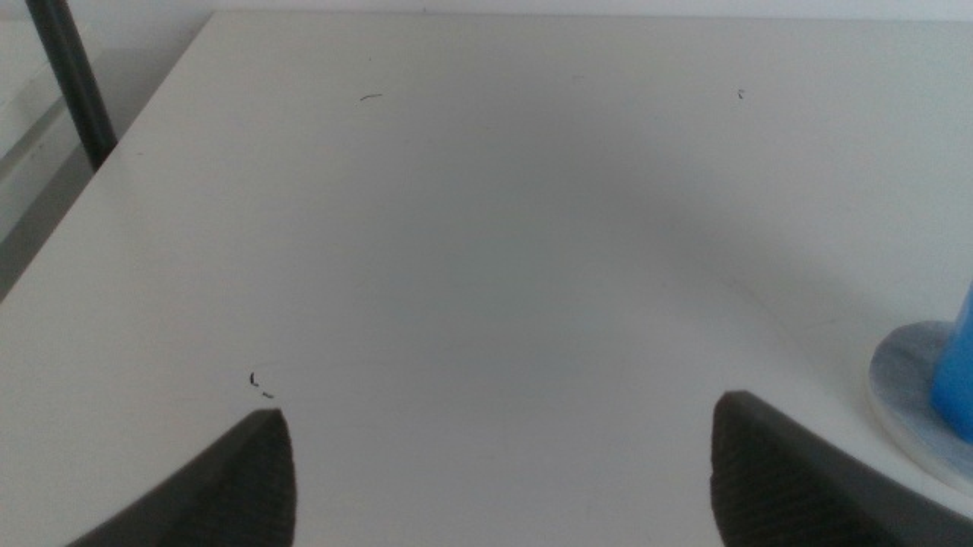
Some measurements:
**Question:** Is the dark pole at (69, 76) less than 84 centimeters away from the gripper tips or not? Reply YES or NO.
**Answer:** YES

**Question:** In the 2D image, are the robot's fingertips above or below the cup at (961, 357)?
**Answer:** below

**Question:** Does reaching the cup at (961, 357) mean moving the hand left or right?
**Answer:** right

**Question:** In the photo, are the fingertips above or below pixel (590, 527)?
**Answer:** above

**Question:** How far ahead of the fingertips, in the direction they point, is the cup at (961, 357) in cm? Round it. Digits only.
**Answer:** 13

